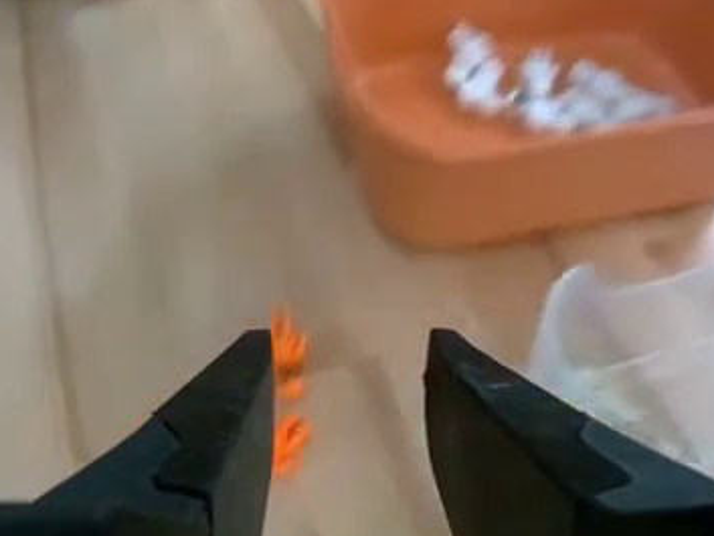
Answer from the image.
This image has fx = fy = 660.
Query: Would the surface at <630, 452> be farther from the viewpoint than the surface at <71, 247>? Reply YES or NO.
Result: NO.
Query: distance from camera to the surface at <405, 181>?
Result: From where the picture was taken, the surface at <405, 181> is about 24.6 cm away.
Query: What depth would a depth sensor at the camera report for the surface at <338, 429>?
Result: The z-distance from the camera to the surface at <338, 429> is 24.9 cm.
Query: What is the depth value of the surface at <106, 187>?
Result: The estimated depth of the surface at <106, 187> from the camera is 30.5 cm.
